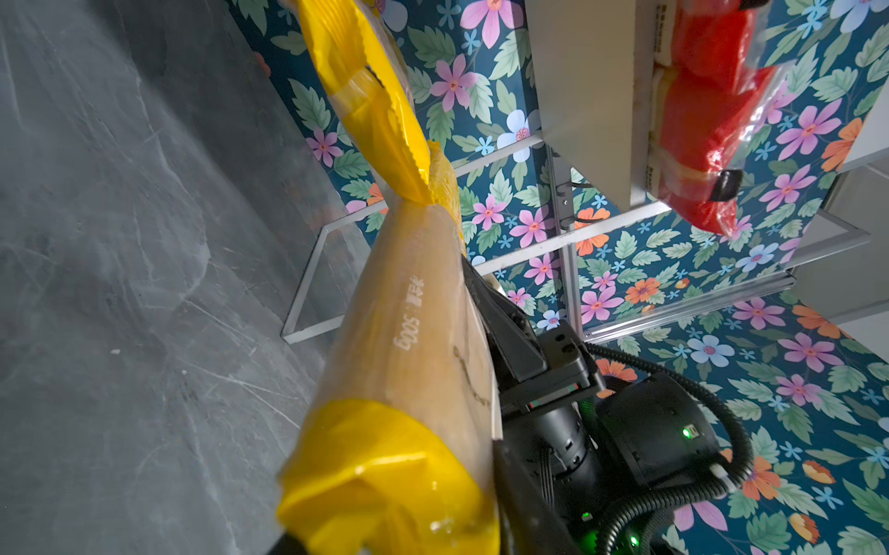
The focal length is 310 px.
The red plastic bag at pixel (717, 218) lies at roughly 18.0 centimeters from the camera.
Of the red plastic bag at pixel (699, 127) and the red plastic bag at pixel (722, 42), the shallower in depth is the red plastic bag at pixel (722, 42).
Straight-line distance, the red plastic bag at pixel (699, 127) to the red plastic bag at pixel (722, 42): 3.6 centimeters.
